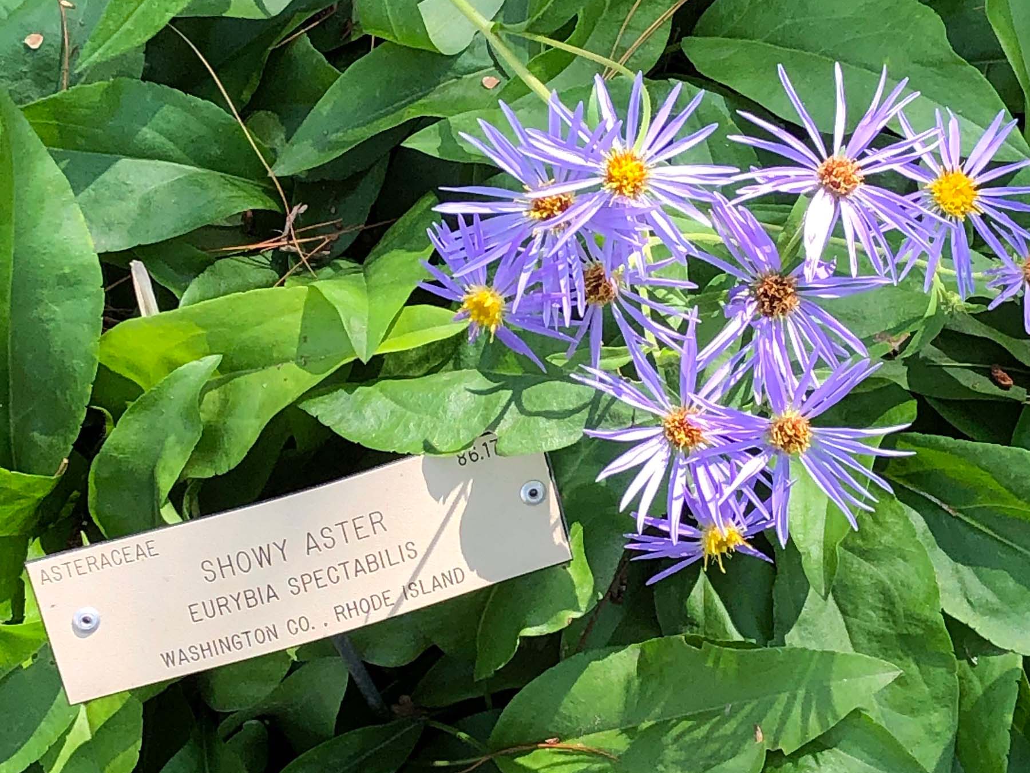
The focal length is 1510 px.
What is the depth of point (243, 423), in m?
0.25
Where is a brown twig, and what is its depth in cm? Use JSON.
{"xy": [252, 142], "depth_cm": 27.8}
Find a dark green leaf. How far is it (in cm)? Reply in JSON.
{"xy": [149, 161], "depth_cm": 27.2}
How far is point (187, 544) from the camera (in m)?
0.24
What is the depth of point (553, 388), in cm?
24.9
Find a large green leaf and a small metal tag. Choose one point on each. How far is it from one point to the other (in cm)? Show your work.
Large green leaf: pixel (458, 411), depth ≈ 24.6 cm
Small metal tag: pixel (293, 567), depth ≈ 24.5 cm
Offset across the image ≈ 3.7 cm
Depth offset = 24.6 - 24.5 = 0.1 cm
Total distance = √(offset across the image² + depth offset²) = √(3.7² + 0.1²) = 3.7 cm
